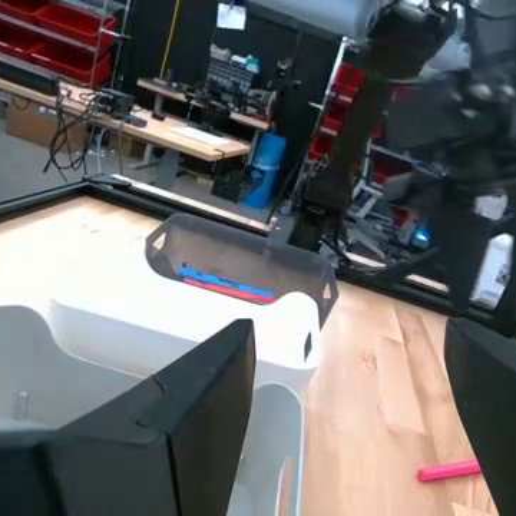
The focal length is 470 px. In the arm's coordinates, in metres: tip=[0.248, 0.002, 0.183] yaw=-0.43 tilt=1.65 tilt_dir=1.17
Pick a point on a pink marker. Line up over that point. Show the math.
Pink marker: pixel (437, 475)
Where the gripper would land: below the image
Offset right in the image ≈ 0.163 m
Offset up in the image ≈ 0.221 m
Image right, in the arm's axes = (cos(yaw), sin(yaw)) = (cos(-0.43), sin(-0.43)) = (0.909, -0.417)
Image up, in the arm's axes = (-sin(yaw), cos(yaw)) = (0.417, 0.909)
Move = offset right × image right + offset up × image up = 0.163 × (0.909, -0.417) + 0.221 × (0.417, 0.909) = (0.240, 0.133) m
New position = tip + move = (0.248, 0.002) + (0.240, 0.133) = (0.488, 0.135) m
Distance to move = √(0.240² + 0.133²) = 0.274 m
Lined up already (within 0.02 m)? 0.274 ≥ 0.02, so no
